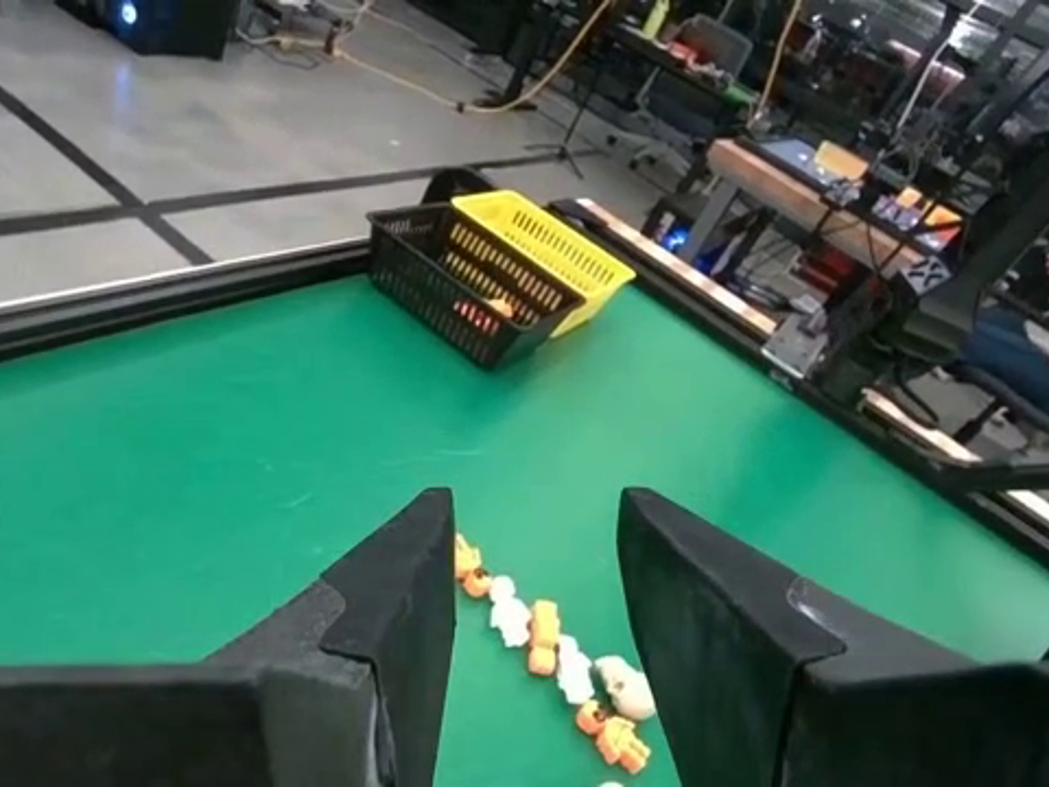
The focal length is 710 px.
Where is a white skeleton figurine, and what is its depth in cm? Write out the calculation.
Pixel: (512, 615)
Edges: (510, 580), (510, 645)
Size in pixels = 645 - 580 = 65 px
Real size ≈ 3.4 cm
Distance from the camera = focal length * real size / size in pixels = 710 * 3.4 / 65 = 37.1 cm
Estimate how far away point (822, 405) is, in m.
0.72
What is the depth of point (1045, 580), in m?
0.64
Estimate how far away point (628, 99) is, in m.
4.17
